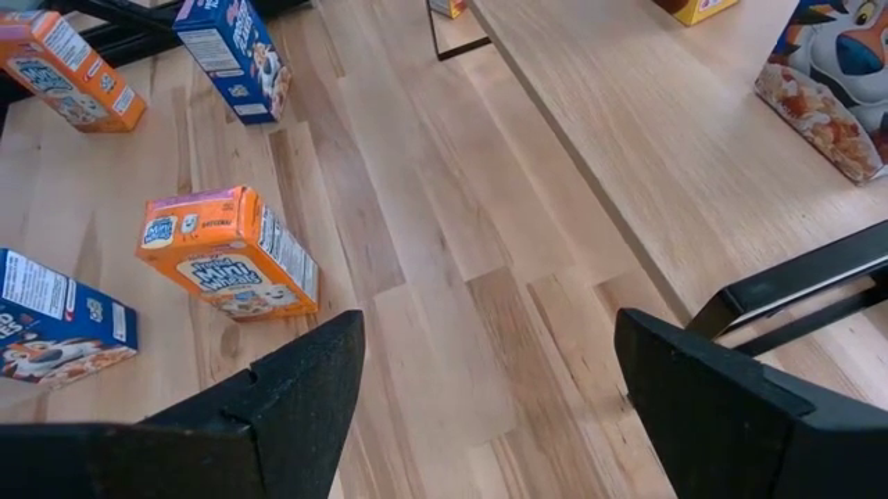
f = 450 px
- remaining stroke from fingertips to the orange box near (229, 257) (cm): 17.3
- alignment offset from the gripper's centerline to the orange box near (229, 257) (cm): left: 15.5 and down: 5.0
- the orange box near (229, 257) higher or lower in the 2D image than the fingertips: higher
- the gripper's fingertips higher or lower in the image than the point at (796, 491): higher
